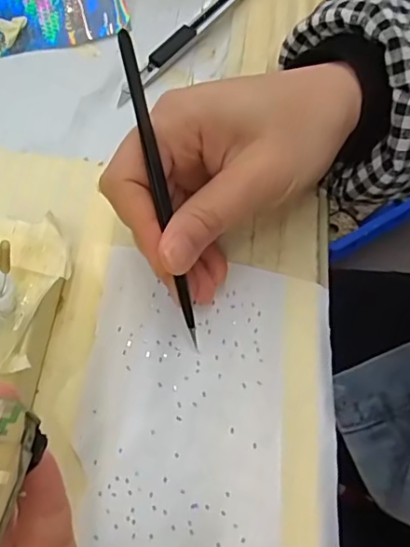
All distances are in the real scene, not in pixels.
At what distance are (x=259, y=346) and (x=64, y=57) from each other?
210 mm

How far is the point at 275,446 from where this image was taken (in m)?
0.233

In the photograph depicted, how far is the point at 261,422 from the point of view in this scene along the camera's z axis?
0.774ft

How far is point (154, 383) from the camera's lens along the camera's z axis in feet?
0.779

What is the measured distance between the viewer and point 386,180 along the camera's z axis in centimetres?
26.5

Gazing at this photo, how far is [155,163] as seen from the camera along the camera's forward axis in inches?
8.59

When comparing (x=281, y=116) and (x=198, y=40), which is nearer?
(x=281, y=116)

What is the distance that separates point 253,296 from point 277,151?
0.070 m

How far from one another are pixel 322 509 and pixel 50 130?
0.233 metres

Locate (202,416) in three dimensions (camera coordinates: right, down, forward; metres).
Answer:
(-0.002, 0.062, 0.234)

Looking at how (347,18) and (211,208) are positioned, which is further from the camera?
(347,18)

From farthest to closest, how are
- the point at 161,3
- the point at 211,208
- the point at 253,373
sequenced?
the point at 161,3, the point at 253,373, the point at 211,208

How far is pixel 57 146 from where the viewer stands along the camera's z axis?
0.956 ft

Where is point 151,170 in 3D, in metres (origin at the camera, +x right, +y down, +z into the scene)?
(-0.022, -0.041, 0.218)

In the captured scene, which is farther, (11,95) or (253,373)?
(11,95)

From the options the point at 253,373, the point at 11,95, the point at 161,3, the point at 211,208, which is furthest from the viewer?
the point at 161,3

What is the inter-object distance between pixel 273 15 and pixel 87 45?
0.377ft

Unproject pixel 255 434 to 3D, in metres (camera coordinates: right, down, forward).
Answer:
(0.021, 0.069, 0.234)

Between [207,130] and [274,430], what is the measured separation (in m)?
0.130

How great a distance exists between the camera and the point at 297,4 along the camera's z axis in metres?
0.346

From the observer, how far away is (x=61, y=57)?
1.051 ft

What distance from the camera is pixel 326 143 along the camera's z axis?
9.32 inches
